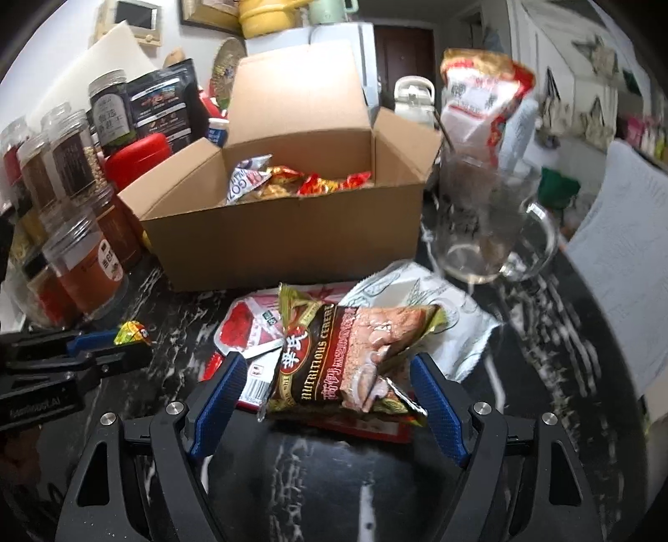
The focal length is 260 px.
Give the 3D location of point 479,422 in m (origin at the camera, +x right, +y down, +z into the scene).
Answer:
(0.049, 0.045, 0.064)

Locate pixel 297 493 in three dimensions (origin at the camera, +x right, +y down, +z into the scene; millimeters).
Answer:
(-17, 114, 105)

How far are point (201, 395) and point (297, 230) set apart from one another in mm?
130

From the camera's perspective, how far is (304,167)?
0.372 meters

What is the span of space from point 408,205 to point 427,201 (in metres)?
0.182

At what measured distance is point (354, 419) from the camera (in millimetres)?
130

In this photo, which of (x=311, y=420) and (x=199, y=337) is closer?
(x=311, y=420)

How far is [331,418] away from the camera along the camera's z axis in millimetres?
131

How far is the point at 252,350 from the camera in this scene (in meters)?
0.161

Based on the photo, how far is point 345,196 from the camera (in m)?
0.163

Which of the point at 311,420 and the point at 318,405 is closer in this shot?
the point at 318,405

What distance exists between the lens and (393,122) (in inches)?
9.62

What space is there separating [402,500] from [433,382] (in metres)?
0.077

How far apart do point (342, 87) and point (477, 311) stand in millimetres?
397

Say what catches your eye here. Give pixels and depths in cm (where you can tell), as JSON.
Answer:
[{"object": "red pouch", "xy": [246, 321], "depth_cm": 18.2}, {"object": "silver-white wrapper", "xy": [463, 334], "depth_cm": 13.1}, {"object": "glass mug", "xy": [489, 234]}]

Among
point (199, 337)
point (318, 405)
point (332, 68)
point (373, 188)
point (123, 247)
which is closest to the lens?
point (318, 405)

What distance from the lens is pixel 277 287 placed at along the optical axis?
8.85 inches

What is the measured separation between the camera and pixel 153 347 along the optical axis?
0.184 m
